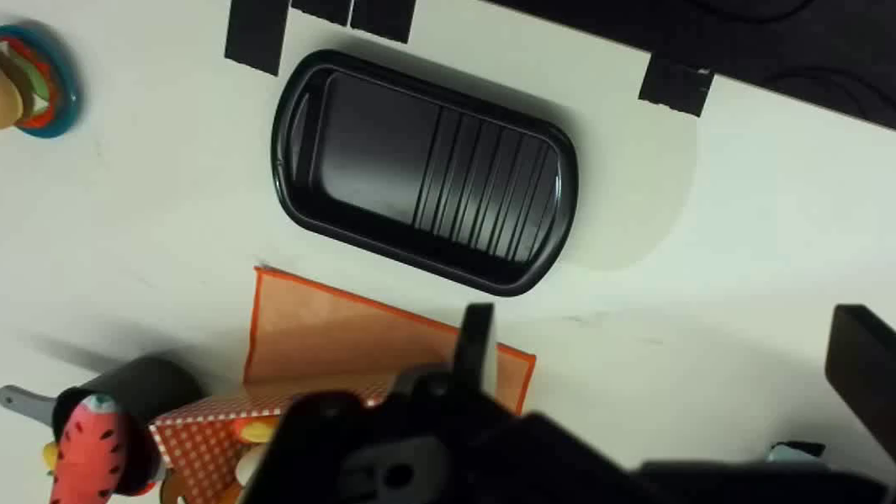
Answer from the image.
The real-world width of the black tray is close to 150 millimetres.
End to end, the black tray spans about 256 millimetres.
